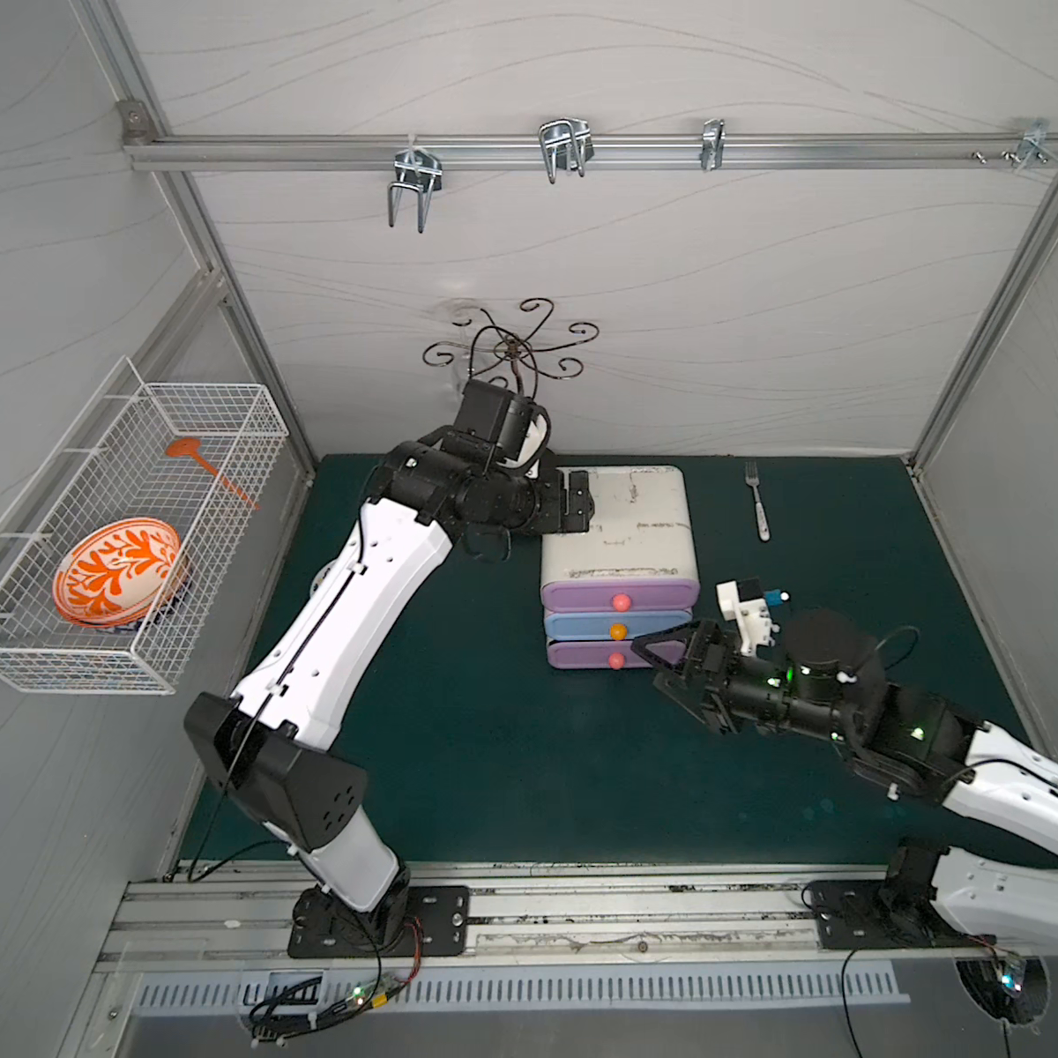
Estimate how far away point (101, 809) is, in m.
0.68
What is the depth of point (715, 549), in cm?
84.3
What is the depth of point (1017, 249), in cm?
94.8
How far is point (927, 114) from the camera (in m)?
0.82
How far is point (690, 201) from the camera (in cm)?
89.8
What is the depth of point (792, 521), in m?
1.14
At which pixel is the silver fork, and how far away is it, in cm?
(749, 469), 121.8 cm
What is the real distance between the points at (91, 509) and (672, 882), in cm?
77.9
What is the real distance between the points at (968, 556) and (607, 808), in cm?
78.6
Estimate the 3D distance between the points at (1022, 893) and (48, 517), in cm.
97.6
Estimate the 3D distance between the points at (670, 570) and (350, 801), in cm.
44.7
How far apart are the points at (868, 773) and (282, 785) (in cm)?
43.3
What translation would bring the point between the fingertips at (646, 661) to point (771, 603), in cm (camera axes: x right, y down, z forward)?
12.6, -6.3, -1.6
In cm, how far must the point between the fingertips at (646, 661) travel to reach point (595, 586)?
14.8
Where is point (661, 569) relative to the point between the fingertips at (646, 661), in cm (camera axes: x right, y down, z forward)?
2.9, -8.7, 12.2
